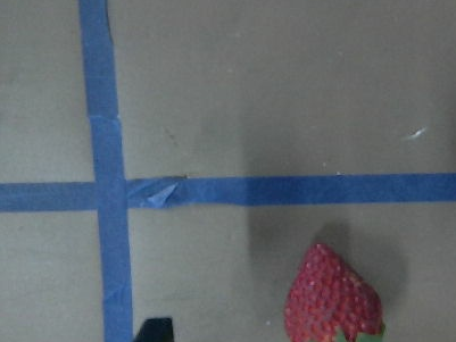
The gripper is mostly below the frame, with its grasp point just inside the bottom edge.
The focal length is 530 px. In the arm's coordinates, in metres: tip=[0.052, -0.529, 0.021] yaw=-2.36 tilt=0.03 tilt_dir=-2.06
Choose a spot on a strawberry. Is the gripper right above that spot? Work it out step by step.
Strawberry: at (333, 323)
Spot straight below the gripper: (331, 327)
Offset right in the picture ≈ 0.001 m
Offset up in the picture ≈ 0.002 m
Picture right, in the arm's axes = (cos(yaw), sin(yaw)) = (cos(-2.36), sin(-2.36)) = (-0.710, -0.704)
Picture up, in the arm's axes = (-sin(yaw), cos(yaw)) = (0.704, -0.710)
Move = offset right * picture right + offset up * picture up = 0.001 * (-0.710, -0.704) + 0.002 * (0.704, -0.710) = (0.001, -0.002) m
Goal = tip + move = (0.052, -0.529) + (0.001, -0.002) = (0.053, -0.531) m
Length of the move = sqrt(0.001^2 + (-0.002)^2) = 0.002 m
Lined up (within 0.02 m)? 0.002 < 0.02, so yes
